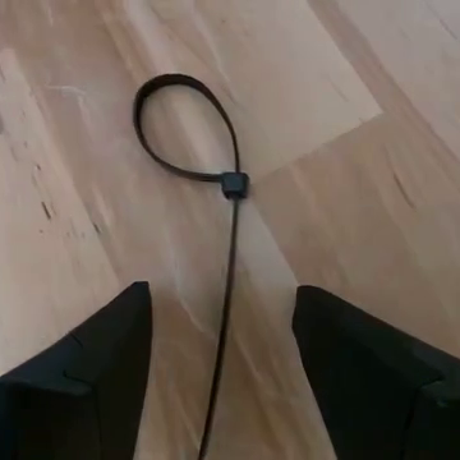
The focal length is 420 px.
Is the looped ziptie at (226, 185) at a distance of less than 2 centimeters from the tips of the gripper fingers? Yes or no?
No.
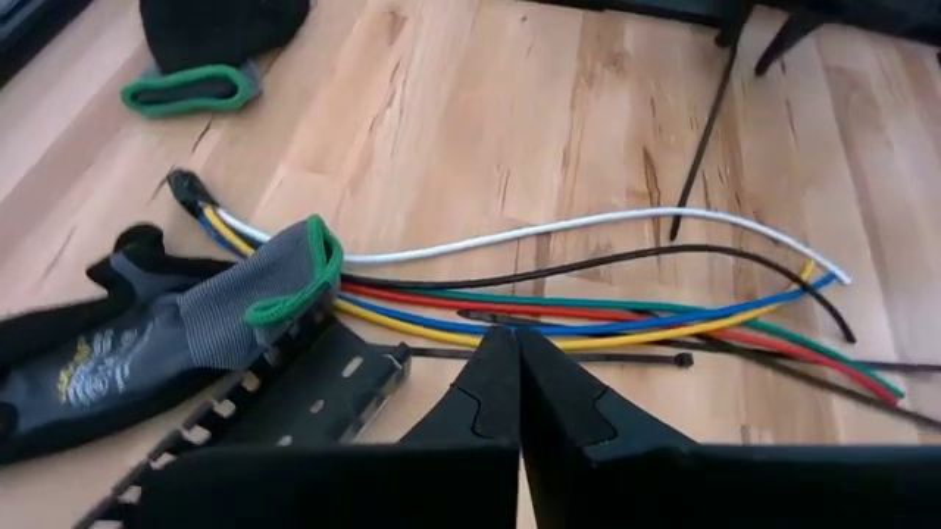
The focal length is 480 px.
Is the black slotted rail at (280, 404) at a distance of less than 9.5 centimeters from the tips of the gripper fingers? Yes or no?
No.
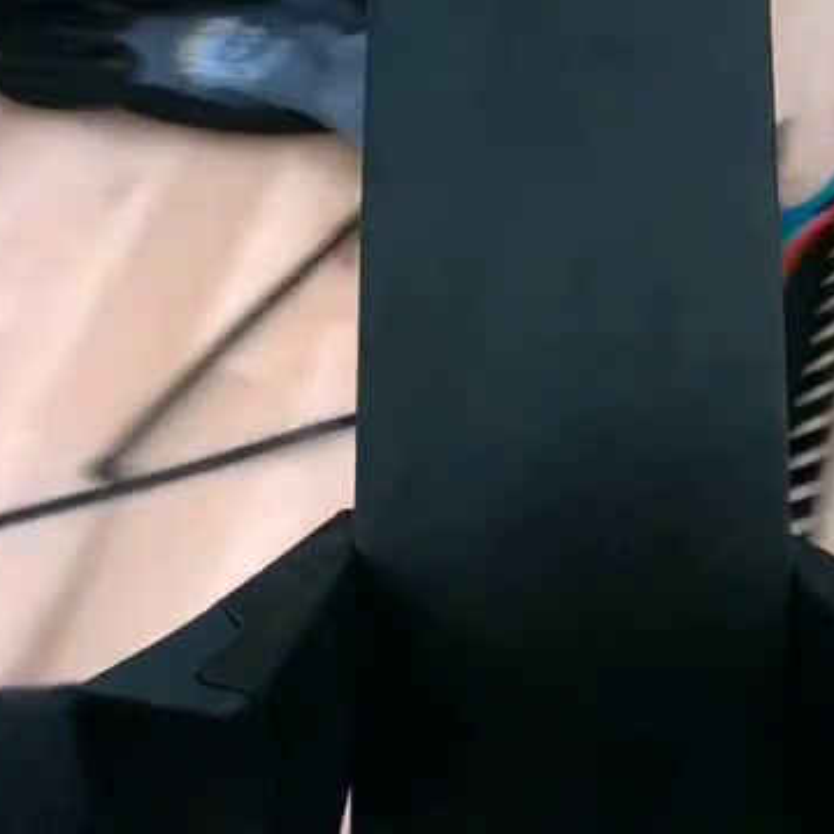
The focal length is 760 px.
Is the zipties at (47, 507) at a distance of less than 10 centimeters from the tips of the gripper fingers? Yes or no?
No.
